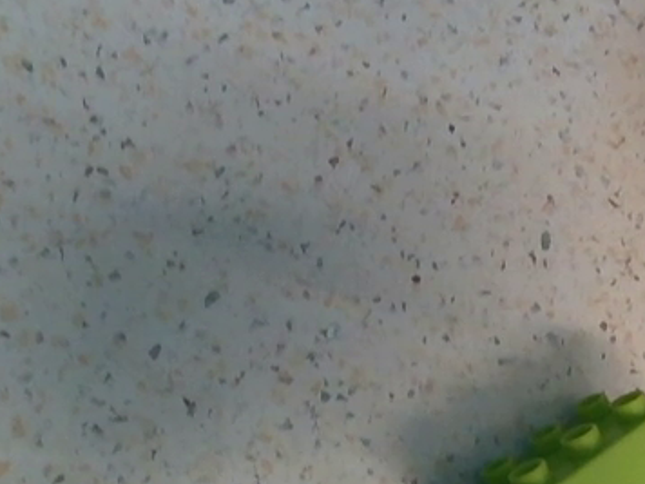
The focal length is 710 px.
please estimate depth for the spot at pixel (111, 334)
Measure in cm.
That's 16.8 cm.
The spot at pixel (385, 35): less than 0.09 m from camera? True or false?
false
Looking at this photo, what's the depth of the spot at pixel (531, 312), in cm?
Roughly 19.3 cm from the viewpoint.
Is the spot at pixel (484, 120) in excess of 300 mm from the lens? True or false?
false
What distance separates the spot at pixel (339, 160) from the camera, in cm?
It's roughly 19.3 cm from the lens.
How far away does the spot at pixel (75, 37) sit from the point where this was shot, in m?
It's 0.185 m away.
